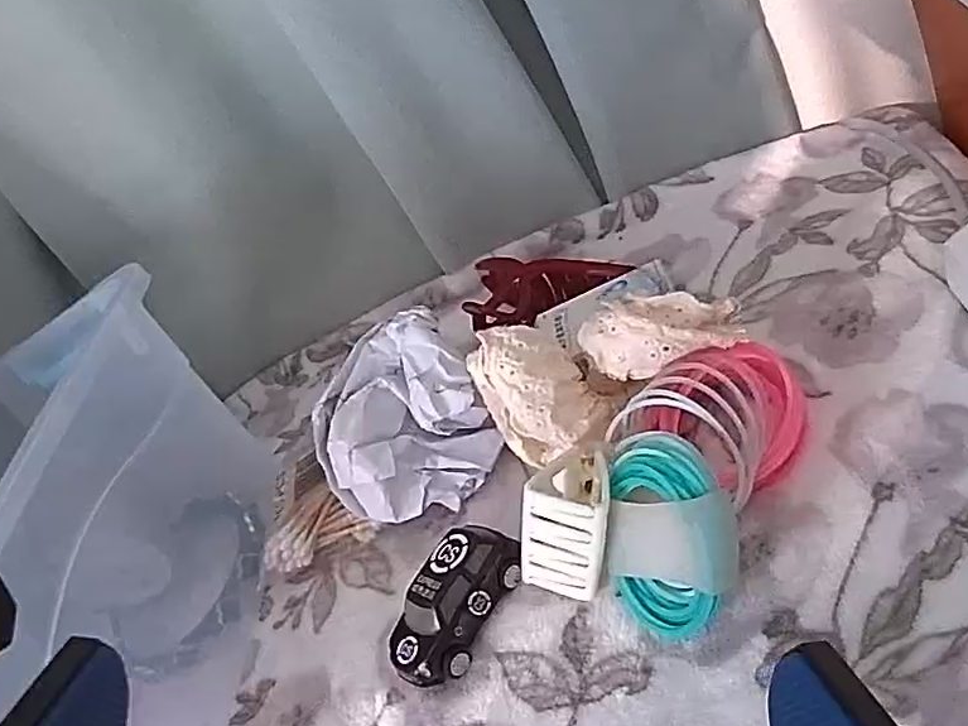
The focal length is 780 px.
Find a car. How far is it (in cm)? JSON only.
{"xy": [453, 601], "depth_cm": 31.1}
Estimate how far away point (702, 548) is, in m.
0.241
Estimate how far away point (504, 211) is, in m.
0.475
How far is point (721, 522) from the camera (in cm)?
24.1
